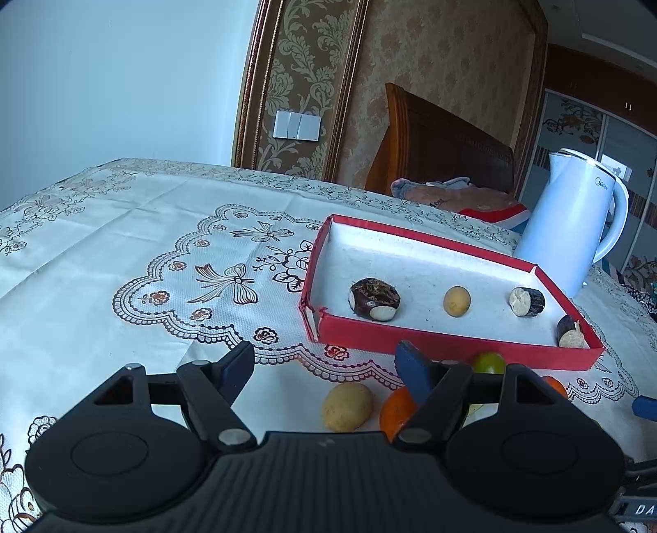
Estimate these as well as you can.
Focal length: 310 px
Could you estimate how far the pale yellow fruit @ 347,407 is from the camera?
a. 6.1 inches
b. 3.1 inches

a. 6.1 inches

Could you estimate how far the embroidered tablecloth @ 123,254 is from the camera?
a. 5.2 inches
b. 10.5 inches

b. 10.5 inches

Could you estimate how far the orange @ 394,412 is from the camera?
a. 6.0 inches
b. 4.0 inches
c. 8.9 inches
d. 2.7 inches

a. 6.0 inches

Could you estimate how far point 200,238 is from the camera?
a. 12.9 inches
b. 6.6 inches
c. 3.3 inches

a. 12.9 inches

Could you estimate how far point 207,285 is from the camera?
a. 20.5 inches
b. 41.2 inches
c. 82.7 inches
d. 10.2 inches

d. 10.2 inches

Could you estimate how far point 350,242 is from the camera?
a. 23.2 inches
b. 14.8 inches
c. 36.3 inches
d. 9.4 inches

b. 14.8 inches

